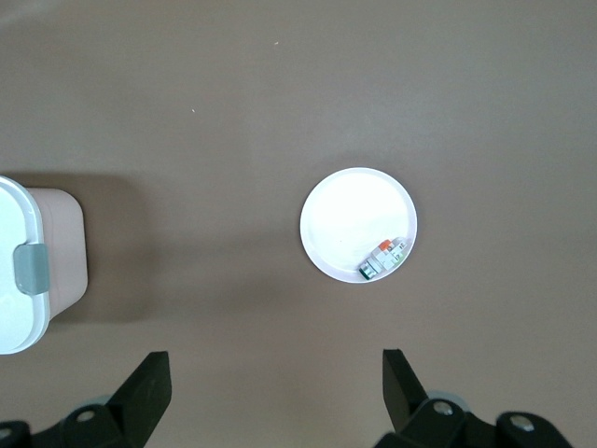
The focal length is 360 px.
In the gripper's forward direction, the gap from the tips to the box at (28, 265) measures 29.0cm.
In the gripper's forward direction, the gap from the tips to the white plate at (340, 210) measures 42.4cm.
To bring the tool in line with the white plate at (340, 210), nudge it right.
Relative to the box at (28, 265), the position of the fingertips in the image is lower.
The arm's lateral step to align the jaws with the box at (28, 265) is 33.1cm to the left.
